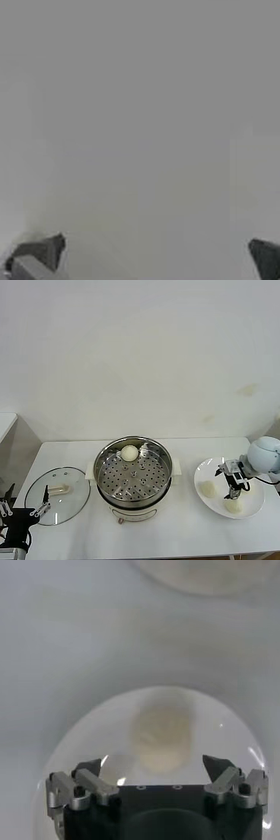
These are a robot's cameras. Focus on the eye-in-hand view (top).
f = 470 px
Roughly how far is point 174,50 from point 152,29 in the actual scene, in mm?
42 mm
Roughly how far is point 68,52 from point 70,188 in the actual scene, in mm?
200 mm
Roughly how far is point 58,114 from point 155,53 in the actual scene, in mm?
167 mm
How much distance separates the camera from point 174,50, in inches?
25.6 in
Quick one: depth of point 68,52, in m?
0.672 m
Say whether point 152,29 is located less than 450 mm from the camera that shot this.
No
